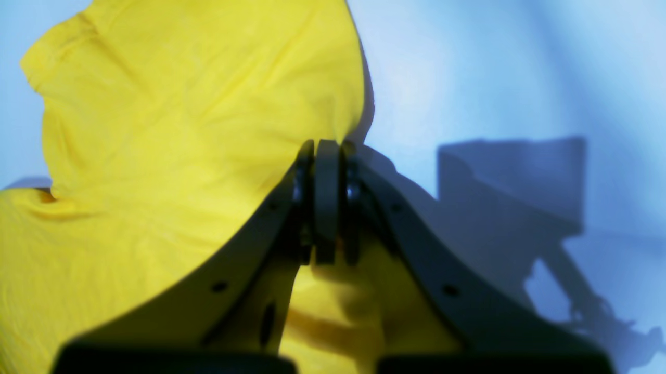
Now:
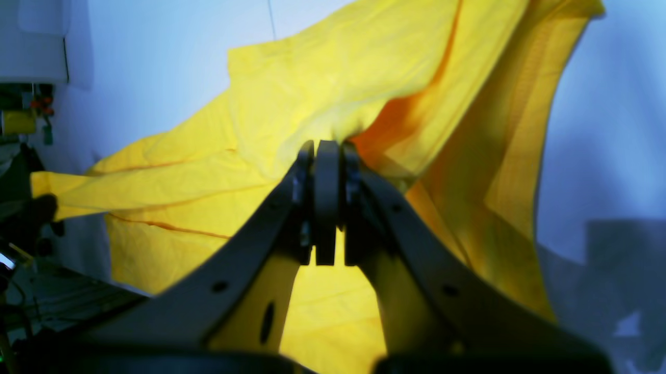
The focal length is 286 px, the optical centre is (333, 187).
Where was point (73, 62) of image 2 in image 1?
out of view
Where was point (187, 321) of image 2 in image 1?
on the gripper
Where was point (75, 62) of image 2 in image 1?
out of view
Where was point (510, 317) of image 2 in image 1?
on the gripper
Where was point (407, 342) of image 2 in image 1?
on the gripper
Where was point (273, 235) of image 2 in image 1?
on the gripper
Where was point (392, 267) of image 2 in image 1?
on the gripper
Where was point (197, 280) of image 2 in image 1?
on the gripper
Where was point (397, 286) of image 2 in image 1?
on the gripper
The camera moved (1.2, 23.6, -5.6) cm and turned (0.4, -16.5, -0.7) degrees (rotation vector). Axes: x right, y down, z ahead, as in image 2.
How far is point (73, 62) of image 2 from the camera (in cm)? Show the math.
Match in image 1: out of view, so can't triangulate
Estimated depth ≈ 59.4 cm
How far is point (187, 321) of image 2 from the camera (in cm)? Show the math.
Match in image 1: it moves with the camera, so can't triangulate
Estimated depth ≈ 5.0 cm
